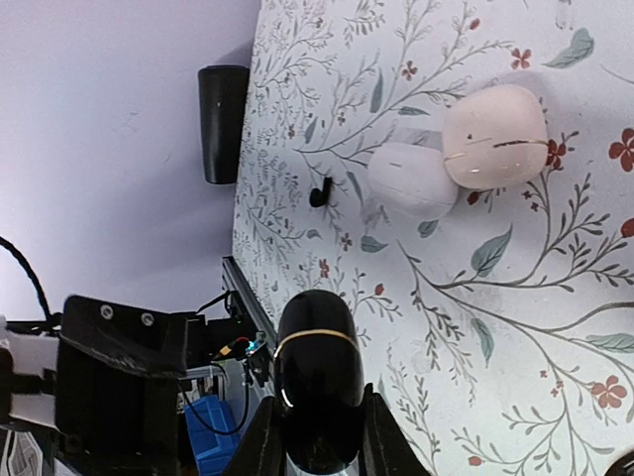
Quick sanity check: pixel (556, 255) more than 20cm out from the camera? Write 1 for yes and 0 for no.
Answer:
0
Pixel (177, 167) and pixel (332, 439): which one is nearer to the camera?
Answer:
pixel (332, 439)
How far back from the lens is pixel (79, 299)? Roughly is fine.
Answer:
approximately 13cm
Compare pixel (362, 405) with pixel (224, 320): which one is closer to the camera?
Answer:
pixel (362, 405)
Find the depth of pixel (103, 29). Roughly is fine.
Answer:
approximately 45cm
